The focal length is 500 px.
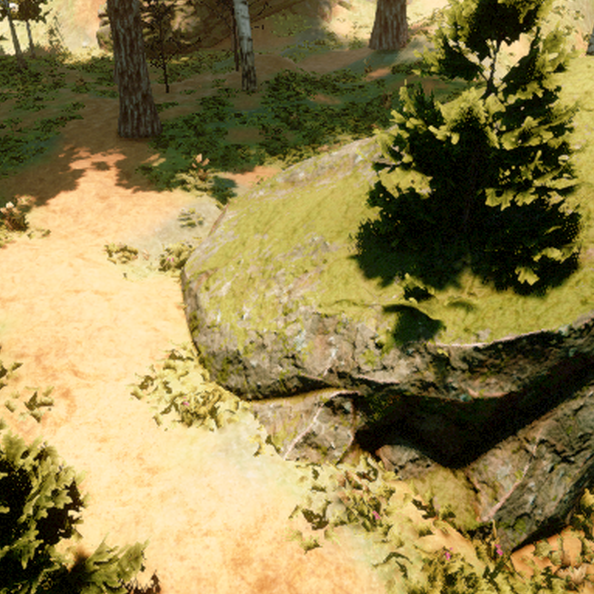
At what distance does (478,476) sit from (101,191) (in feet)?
39.2

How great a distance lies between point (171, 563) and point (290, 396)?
288cm

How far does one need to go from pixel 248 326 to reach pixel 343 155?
4.97m

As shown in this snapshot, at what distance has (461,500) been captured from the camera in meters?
7.61

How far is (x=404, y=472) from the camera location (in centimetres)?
786

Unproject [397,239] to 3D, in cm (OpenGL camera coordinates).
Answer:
(150, 91, -768)

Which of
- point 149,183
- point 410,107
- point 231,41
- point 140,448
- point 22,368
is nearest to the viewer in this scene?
point 410,107

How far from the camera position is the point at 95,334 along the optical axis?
32.3 feet

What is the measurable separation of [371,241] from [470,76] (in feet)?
9.95

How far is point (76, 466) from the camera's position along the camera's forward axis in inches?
311

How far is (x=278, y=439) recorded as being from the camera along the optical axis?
814cm

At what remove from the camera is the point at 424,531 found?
7.25m

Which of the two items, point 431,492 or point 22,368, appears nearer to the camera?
point 431,492

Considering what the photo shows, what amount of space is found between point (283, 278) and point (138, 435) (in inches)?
141

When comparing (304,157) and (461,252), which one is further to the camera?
(304,157)

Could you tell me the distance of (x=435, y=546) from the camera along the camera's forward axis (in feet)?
23.5

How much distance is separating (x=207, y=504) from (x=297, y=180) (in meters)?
7.46

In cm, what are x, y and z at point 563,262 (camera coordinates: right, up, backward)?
(354, 50, -697)

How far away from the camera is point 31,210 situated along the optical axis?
44.9 ft

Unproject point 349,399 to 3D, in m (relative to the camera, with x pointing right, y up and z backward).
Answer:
(0.75, -1.49, -7.78)

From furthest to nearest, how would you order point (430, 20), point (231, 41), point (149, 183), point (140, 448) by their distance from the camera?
1. point (231, 41)
2. point (430, 20)
3. point (149, 183)
4. point (140, 448)

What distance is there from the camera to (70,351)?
9.47 metres
